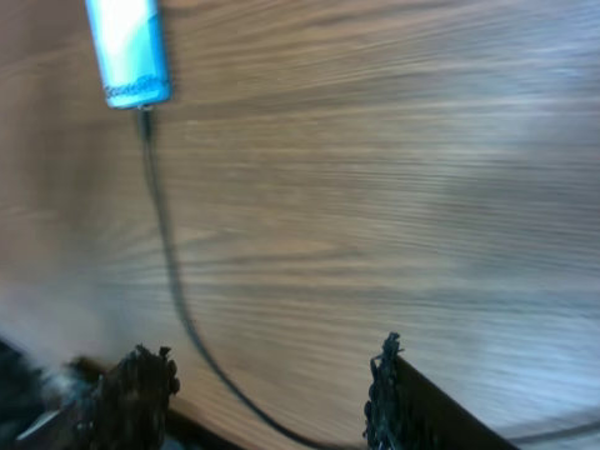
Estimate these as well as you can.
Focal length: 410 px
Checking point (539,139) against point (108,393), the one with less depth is point (108,393).
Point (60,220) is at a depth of 44.2 centimetres.
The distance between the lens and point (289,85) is 23.0 centimetres.
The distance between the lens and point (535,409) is 20.5 centimetres.
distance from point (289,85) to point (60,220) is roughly 34.8 centimetres
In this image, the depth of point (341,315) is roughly 25.6 centimetres.
